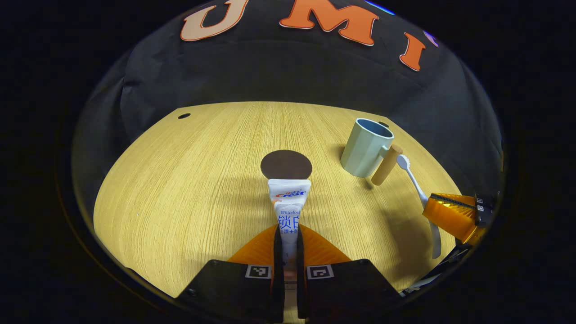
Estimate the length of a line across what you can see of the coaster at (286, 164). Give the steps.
Real span ≈ 10.3 cm
Opposite edges: (260, 164), (311, 164)
Apparent span = 311 - 260 = 51 px
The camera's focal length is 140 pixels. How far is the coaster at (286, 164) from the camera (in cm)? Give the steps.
Depth = focal length × real span / apparent span = 140 × 10.3 / 51 = 28.3 cm
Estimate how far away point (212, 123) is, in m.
0.422
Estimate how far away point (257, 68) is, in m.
0.481
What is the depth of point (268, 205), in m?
0.211
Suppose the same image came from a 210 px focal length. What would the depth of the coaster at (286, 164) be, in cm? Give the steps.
Depth = focal length × real span / apparent span = 210 × 10.3 / 51 = 42.4 cm
